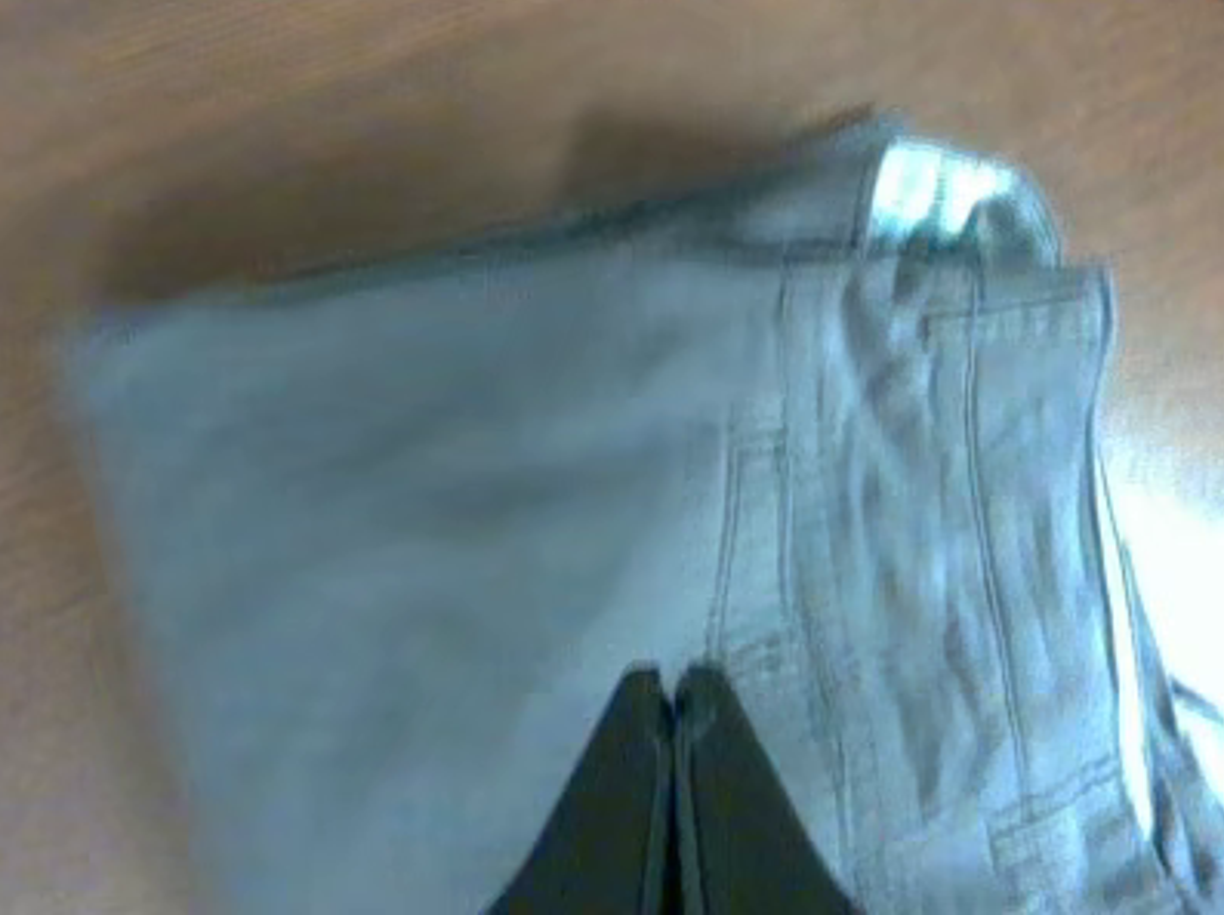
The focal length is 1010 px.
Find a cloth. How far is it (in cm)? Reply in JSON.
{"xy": [670, 435], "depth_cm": 26.5}
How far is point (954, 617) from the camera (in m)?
0.289
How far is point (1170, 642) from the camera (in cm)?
34.5
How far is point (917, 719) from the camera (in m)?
0.284
